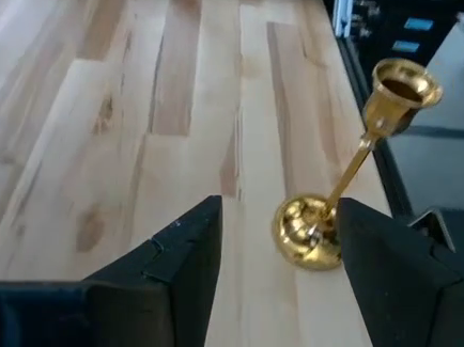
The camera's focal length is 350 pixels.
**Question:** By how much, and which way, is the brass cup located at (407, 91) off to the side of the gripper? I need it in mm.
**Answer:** 67 millimetres right

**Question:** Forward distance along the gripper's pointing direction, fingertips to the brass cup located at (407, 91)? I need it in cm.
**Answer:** 7.2 centimetres

